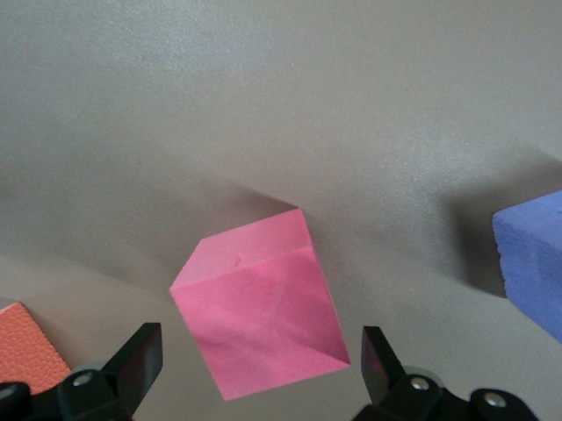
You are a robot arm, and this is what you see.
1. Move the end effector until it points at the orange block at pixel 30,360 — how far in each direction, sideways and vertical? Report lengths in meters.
0.14m to the left, 0.02m down.
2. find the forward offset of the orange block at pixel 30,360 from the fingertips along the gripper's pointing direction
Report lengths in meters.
Approx. 0.03m.
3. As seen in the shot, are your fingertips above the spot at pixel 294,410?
Yes.
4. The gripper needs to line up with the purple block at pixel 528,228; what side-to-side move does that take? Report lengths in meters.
0.13m to the right.
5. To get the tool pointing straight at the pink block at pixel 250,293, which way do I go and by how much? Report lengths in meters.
0.00m to the left, 0.03m up.
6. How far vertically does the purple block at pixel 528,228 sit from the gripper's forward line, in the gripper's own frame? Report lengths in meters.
0.05m up.
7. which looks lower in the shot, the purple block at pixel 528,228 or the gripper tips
The gripper tips.
